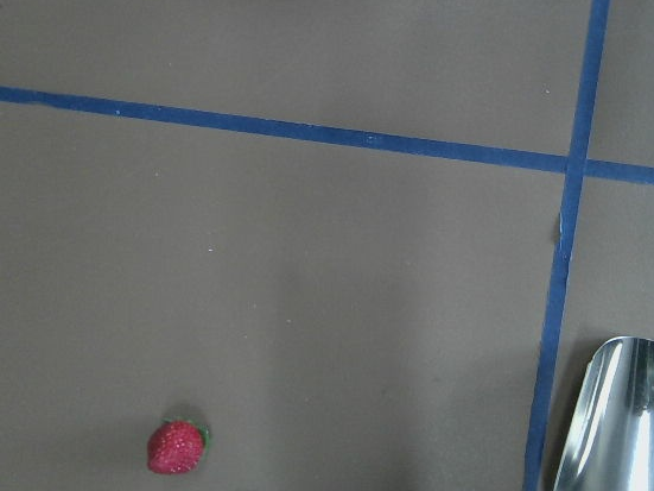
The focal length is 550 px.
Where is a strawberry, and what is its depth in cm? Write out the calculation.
Location: (178, 444)
Edge pixels: (147, 447), (207, 447)
Apparent size = 207 - 147 = 60 px
Actual size ≈ 3.4 cm
Distance from the camera = focal length · actual size / apparent size = 550 · 3.4 / 60 = 31.2 cm
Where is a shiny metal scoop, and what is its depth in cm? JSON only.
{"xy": [647, 428], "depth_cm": 31.3}
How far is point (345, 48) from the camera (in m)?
0.337
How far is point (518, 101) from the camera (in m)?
0.327
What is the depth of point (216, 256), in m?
0.346
